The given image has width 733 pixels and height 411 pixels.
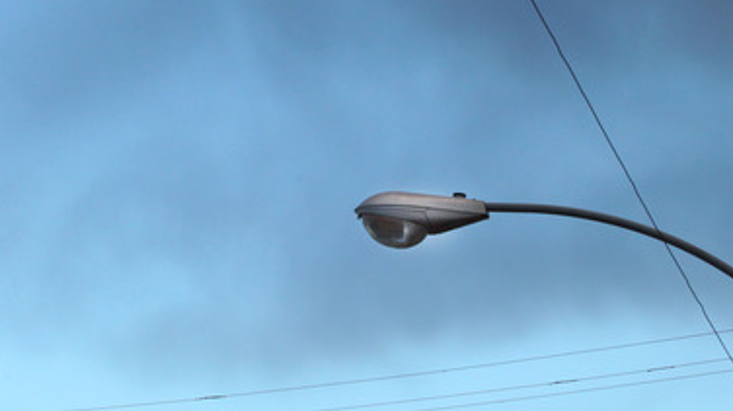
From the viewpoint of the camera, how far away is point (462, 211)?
43.5 feet

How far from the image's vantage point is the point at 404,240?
43.3 feet

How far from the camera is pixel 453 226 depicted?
43.5 feet

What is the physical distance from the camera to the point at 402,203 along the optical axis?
1312 cm
